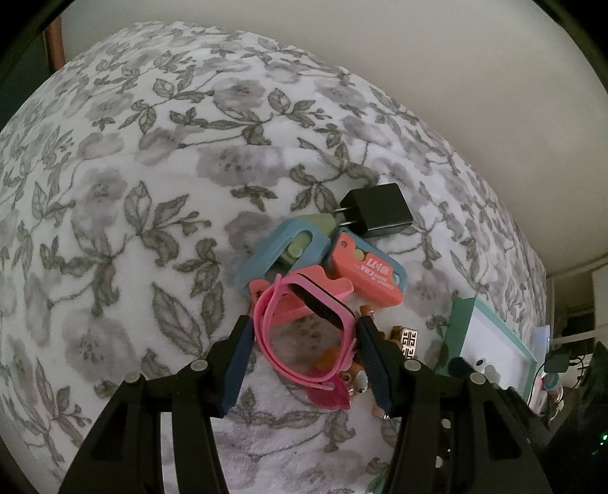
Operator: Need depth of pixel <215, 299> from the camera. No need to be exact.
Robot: 154mm.
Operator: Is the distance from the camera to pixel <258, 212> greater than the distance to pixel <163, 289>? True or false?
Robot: True.
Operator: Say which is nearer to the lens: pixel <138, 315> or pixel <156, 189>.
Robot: Pixel <138, 315>.
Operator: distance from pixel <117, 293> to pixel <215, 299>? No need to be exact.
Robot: 78mm.
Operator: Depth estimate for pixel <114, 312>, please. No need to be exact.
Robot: 127mm.
